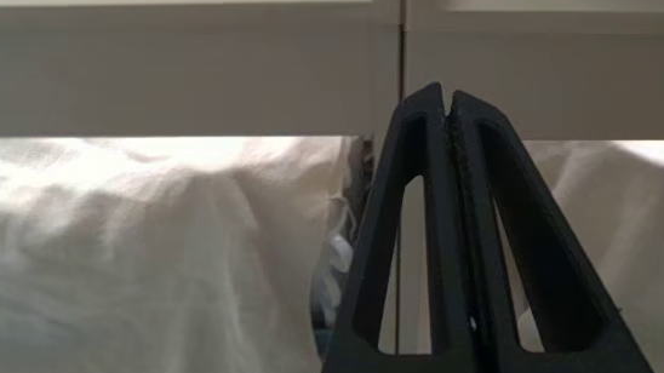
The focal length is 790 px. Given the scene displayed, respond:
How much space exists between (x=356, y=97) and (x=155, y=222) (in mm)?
330

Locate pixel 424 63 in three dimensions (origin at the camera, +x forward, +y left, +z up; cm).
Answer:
(42.6, -5.1, 6.7)

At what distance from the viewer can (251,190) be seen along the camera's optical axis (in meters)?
0.708

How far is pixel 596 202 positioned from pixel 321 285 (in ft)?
0.878

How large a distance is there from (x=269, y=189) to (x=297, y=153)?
0.041 meters

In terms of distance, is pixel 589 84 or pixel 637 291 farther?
pixel 637 291

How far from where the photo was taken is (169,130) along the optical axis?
1.560 feet

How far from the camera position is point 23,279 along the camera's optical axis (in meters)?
0.759

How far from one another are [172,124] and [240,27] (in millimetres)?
88

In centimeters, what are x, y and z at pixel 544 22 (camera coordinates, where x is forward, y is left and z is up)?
(39.7, -10.9, 8.4)

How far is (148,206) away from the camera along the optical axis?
0.718m

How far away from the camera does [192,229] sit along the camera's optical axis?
28.27 inches

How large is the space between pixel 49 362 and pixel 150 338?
0.112 metres

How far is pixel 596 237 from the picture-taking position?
715 millimetres

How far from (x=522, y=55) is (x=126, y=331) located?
1.664 ft

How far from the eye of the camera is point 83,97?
0.458 metres

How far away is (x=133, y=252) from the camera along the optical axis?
0.735 m

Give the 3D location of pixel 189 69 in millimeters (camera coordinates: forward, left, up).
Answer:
(437, 77, 64)

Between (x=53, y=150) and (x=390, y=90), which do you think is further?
(x=53, y=150)

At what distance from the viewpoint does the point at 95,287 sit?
754mm
